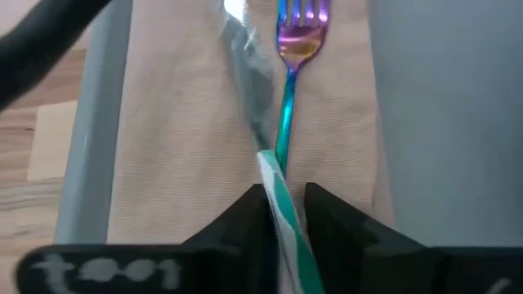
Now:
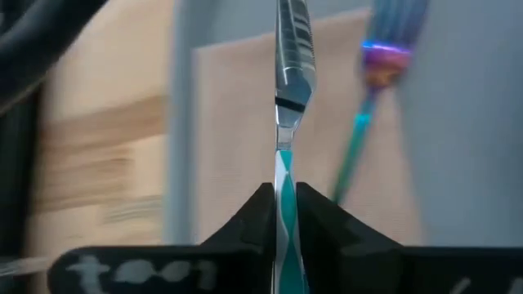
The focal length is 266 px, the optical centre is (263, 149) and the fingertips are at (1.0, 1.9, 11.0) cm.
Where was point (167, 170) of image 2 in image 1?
[72, 145]
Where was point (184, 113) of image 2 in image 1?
[107, 73]
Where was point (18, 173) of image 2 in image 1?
out of view
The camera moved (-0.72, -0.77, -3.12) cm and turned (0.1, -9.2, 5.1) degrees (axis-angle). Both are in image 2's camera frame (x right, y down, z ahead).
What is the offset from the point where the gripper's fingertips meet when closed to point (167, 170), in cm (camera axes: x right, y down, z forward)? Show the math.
In image 1: (72, 145)
Lens distortion: small
Without the rotation = (72, 145) rotated by (-0.1, 9.2, -5.1) degrees = (131, 159)
Disparity in x = 131 - 167 = -36 px
Pixels from centre = 131 - 263 = -132 px
Depth = (focal length * move right - pixels from centre * move ahead) / disparity = (266 * (-0.72) - (-132) * (-3.12)) / (-36) = (-191.52 - 411.84) / (-36) = -603.36 / (-36) = 16.8 cm
Right of the camera = (x - centre x) * depth / focal length = (167 - 263) * 16.8 / 266 = -6.1 cm
Down from the camera = (y - centre y) * depth / focal length = (170 - 149) * 16.8 / 266 = 1.3 cm
Offset = (right, down, depth) - fingertips = (-6.1, 1.3, 16.8) - (1.0, 1.9, 11.0) = (-7.1, -0.6, 5.8) cm
Is that point where the fingertips would close? no
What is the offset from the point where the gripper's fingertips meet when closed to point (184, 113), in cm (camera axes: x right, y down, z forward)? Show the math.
In image 1: (107, 73)
Lens distortion: small
Without the rotation = (107, 73) rotated by (-0.1, 9.2, -5.1) degrees = (154, 91)
Disparity in x = 154 - 184 = -30 px
Pixels from centre = 154 - 263 = -109 px
Depth = (focal length * move right - pixels from centre * move ahead) / disparity = (266 * (-0.72) - (-109) * (-3.12)) / (-30) = (-191.52 - 340.08) / (-30) = -531.6 / (-30) = 17.7 cm
Right of the camera = (x - centre x) * depth / focal length = (184 - 263) * 17.7 / 266 = -5.3 cm
Down from the camera = (y - centre y) * depth / focal length = (113 - 149) * 17.7 / 266 = -2.4 cm
Offset = (right, down, depth) - fingertips = (-5.3, -2.4, 17.7) - (1.0, 1.9, 11.0) = (-6.3, -4.3, 6.7) cm
Is that point where the fingertips would close? no
